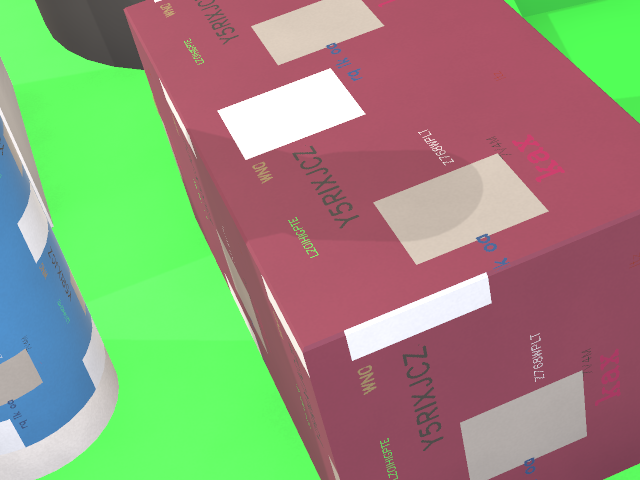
[request] Is the camera closer to the point at <165, 217> than to the point at <358, 69>? Answer yes or no.
[reply] No
[request] Give me the depth of the point at <523, 4>. Report lengths in centimetres.
[reply] 50.8 centimetres
[request] depth of the point at <416, 149>
Report lengths in centimetres.
[reply] 30.7 centimetres
[request] How far is the point at <168, 347> from where the picture was taken in centimetres?
[reply] 40.7 centimetres
[request] Report the depth value at the point at <105, 109>. Report lengths in centimetres.
[reply] 52.7 centimetres
[request] The point at <570, 390> — depth in centimetres?
[reply] 30.4 centimetres
